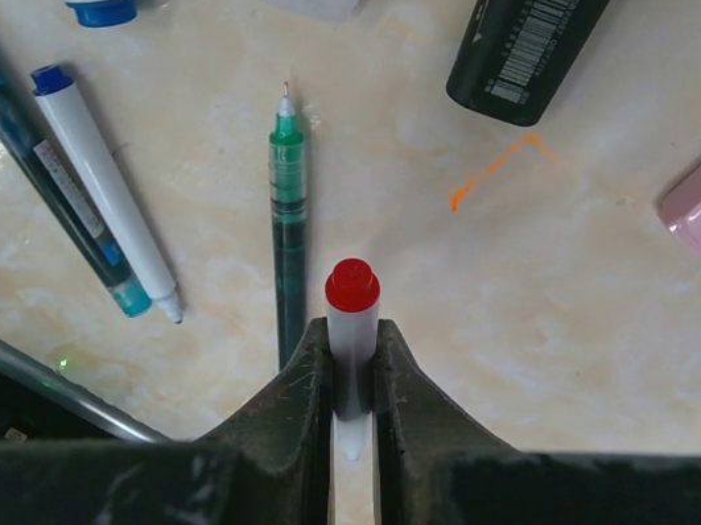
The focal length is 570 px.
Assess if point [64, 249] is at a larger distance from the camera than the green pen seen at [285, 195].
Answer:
yes
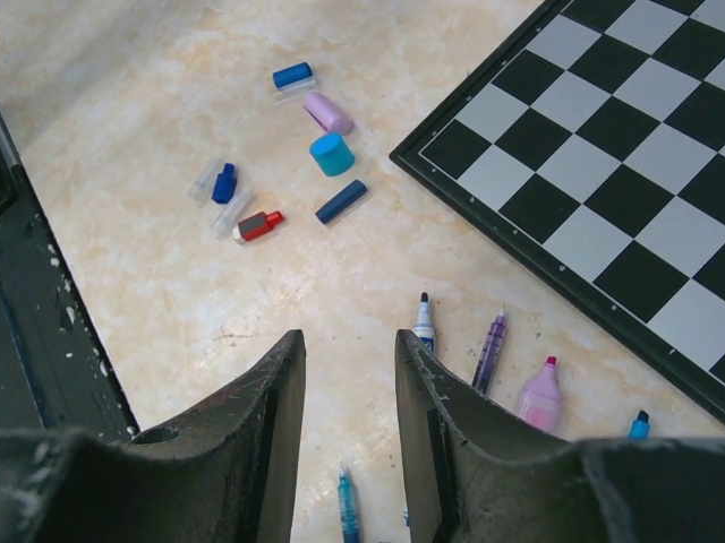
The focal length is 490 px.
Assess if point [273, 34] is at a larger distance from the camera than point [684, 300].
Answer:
yes
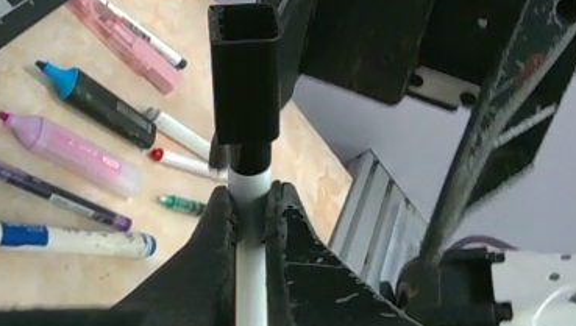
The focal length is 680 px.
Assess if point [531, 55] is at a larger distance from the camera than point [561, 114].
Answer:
no
